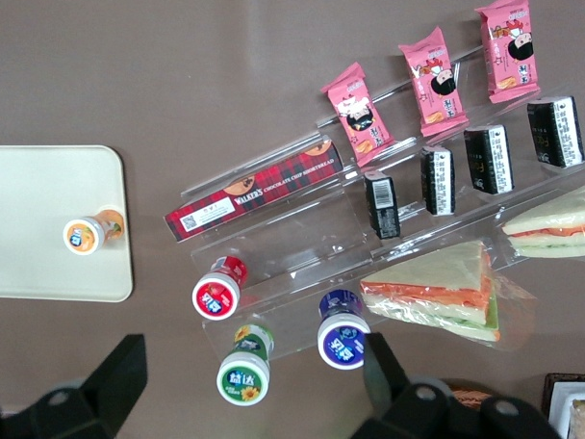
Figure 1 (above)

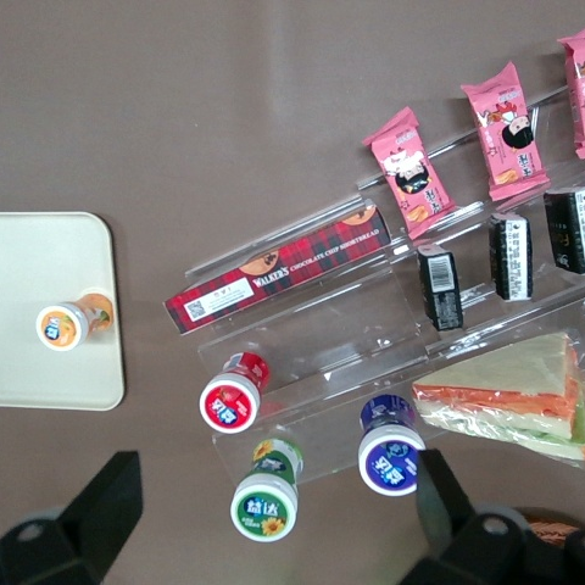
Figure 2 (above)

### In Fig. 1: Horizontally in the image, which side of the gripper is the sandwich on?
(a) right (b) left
a

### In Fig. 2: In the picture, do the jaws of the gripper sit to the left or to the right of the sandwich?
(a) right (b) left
b

